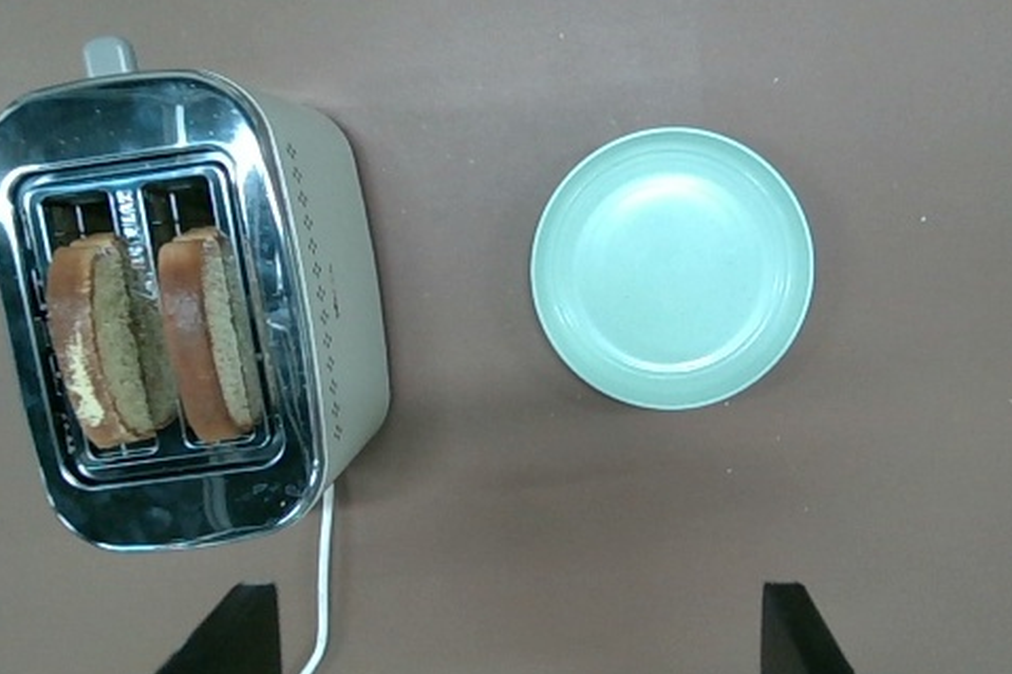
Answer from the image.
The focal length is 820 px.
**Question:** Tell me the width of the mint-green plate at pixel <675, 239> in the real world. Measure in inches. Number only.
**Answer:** 7.8

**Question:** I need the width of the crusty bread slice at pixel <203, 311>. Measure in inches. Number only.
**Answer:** 1.6

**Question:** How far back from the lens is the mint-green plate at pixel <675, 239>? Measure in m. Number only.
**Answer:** 0.588

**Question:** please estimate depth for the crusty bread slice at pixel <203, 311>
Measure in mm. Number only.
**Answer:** 379

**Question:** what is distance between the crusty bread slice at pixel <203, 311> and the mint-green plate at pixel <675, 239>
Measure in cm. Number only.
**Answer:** 32.4

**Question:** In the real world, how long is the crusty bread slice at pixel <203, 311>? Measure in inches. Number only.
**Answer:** 4.0

